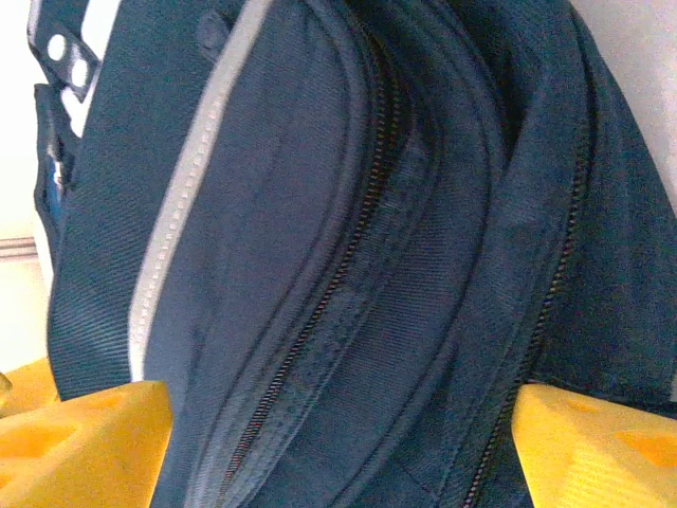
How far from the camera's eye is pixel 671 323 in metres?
0.102

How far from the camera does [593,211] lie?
98mm

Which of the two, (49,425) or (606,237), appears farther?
(606,237)

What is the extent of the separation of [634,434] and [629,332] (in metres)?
0.043

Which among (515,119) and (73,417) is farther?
(515,119)

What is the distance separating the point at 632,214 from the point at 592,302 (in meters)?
0.023

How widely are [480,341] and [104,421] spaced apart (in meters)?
0.082

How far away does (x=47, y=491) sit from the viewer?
0.186 feet

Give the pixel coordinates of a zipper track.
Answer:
[339, 276]

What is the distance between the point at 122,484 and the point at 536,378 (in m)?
0.095

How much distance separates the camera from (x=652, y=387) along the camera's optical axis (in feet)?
0.344

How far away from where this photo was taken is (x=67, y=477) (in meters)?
0.061

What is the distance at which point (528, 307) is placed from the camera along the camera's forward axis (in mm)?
93

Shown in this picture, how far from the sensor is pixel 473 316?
10.4 cm

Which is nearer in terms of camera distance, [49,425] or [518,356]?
[49,425]

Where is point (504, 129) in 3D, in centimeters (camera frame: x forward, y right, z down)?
(10.3, 4.2, -3.1)

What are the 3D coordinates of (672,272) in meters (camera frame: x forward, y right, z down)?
(0.102, 0.083, 0.005)

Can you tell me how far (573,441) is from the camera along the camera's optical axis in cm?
7.1
